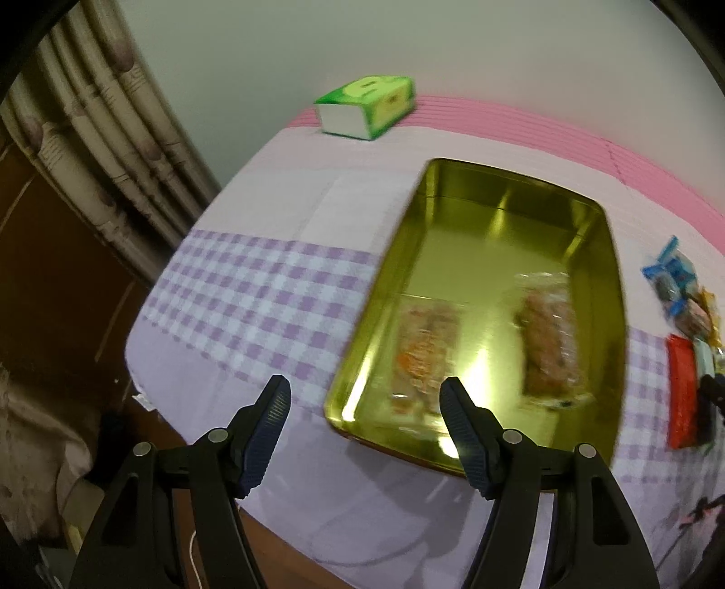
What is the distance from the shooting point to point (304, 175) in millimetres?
320

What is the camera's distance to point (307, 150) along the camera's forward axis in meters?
0.351

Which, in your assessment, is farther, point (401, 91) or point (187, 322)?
point (401, 91)

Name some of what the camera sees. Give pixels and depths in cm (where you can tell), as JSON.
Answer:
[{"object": "green tissue pack", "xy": [367, 107], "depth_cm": 29.2}, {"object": "curtain", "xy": [113, 150]}, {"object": "gold tin", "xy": [379, 290], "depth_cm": 17.8}]

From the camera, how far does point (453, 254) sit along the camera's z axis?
227 mm

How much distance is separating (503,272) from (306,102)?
565 millimetres

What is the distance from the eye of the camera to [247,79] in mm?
448

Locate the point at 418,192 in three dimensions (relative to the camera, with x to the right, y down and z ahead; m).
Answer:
(0.045, -0.092, 0.212)

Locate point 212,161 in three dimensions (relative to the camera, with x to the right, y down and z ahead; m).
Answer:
(-0.510, -0.488, 0.750)

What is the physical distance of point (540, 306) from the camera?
0.169 meters

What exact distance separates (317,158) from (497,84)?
1.127ft

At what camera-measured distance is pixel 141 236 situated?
0.652 m

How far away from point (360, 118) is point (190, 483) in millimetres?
396

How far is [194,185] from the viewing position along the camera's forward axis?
30.18 inches

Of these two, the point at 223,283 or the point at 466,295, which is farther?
the point at 223,283

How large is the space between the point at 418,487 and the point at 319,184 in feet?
1.031

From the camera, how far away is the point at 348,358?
15.4 cm

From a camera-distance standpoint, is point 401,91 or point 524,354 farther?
point 401,91
